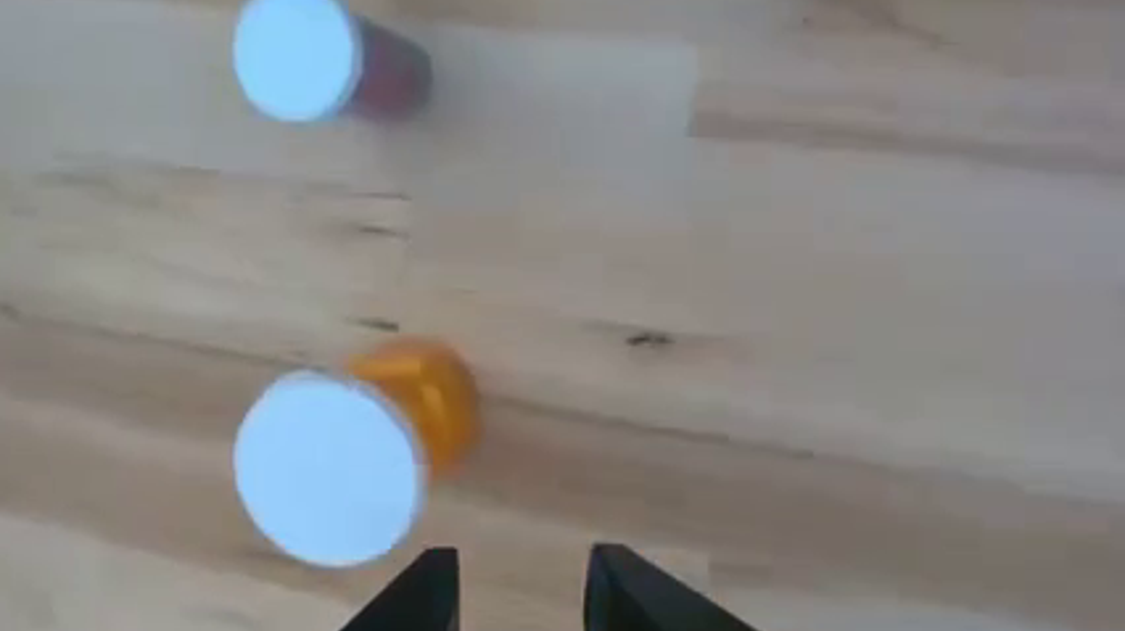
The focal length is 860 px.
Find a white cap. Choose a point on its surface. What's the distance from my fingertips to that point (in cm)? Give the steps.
Where the fingertips would meet: at (523, 582), depth ≈ 10.9 cm
White cap: at (331, 476), depth ≈ 18.8 cm
Ahead = object depth - fingertip depth = 18.8 - 10.9 = 7.9 cm
Right of the fingertips ≈ -3.4 cm
Down from the fingertips ≈ -1.0 cm
Straight-line distance = sqrt(ahead^2 + right^2 + down^2) = sqrt(7.9^2 + (-3.4)^2 + (-1.0)^2) = 8.7 cm
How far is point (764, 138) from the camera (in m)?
0.20
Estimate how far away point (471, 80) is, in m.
0.22
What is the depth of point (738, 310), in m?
0.22
